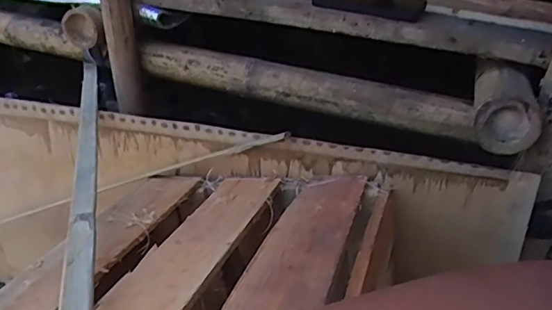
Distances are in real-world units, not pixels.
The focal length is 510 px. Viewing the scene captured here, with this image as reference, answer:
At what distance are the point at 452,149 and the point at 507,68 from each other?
157mm

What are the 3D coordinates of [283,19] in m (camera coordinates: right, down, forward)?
(0.011, -0.208, 0.782)

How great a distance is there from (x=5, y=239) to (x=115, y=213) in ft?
1.57

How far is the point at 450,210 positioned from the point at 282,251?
273 millimetres

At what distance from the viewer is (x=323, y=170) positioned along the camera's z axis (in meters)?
0.73

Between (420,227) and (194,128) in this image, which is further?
(194,128)

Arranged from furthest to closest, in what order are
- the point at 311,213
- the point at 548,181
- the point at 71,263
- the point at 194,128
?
1. the point at 194,128
2. the point at 548,181
3. the point at 311,213
4. the point at 71,263

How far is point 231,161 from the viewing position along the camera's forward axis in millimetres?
770

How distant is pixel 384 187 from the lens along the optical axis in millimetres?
682

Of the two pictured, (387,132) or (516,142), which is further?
(387,132)

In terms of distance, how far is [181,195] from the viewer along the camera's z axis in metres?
0.72

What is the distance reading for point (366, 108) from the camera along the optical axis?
79.0 cm

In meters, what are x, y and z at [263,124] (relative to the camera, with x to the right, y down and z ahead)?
(-0.036, -0.089, 1.497)

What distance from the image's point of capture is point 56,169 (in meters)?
0.90

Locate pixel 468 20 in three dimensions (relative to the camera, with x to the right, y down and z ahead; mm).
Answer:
(282, -198, 747)

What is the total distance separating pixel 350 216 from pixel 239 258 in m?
0.26

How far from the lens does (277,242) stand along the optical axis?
0.55m

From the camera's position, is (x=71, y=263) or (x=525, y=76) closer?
(x=71, y=263)

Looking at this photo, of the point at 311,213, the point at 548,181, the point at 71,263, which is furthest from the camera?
the point at 548,181

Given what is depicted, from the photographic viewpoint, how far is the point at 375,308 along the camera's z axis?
0.941 ft

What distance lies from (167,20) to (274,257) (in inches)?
18.99

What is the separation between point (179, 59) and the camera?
0.88m

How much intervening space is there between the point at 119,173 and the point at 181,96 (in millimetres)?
759
